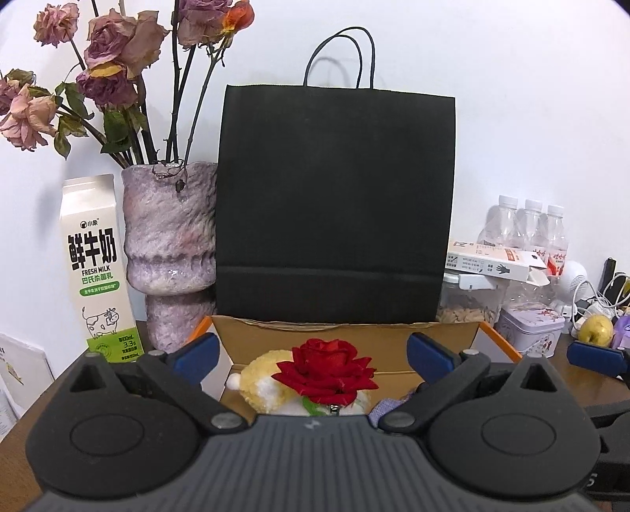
camera proximity the red rose @ (326,370) vs the milk carton @ (99,271) = red rose
range to the black paper bag @ (334,204) (centimeters) = 29.3
the point at (464,227) camera range (centimeters) = 41.3
estimated 3D distance, the black paper bag @ (334,204) to the red rose @ (326,370) (centimeters) = 18.0
the point at (199,284) distance from lens (centimeters) = 31.2
depth reading for the point at (305,19) (centimeters) = 32.4
